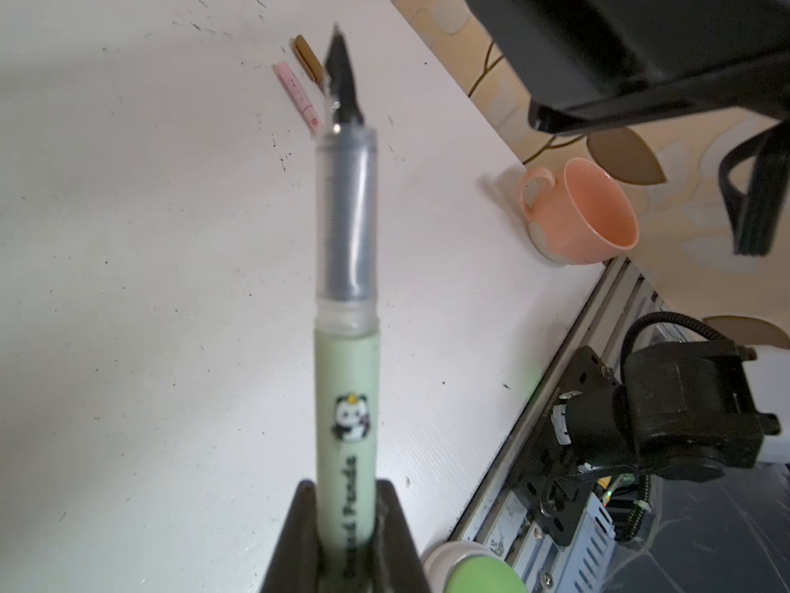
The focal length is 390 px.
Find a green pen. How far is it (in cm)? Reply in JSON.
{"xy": [341, 540], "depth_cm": 7.1}
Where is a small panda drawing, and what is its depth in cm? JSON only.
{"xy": [353, 414], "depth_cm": 6.5}
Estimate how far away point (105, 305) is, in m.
0.26
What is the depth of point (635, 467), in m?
0.32
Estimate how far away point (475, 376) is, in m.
0.37
